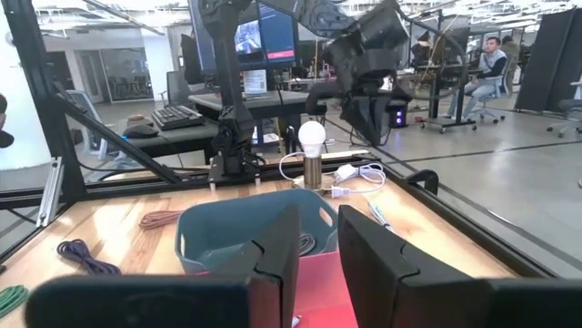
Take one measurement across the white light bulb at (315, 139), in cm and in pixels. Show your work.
Actual size ≈ 5.3 cm
Edge pixels: (299, 139), (325, 139)
Apparent size = 325 − 299 = 26 px
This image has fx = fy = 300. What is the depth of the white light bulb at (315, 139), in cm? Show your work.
Distance = focal length × actual size ÷ apparent size = 300 × 5.3 ÷ 26 = 61.2 cm
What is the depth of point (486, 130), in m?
4.18
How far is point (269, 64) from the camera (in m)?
0.99
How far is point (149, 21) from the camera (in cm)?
399.4
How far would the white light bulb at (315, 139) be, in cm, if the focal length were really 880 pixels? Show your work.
Distance = focal length × actual size ÷ apparent size = 880 × 5.3 ÷ 26 = 179.4 cm
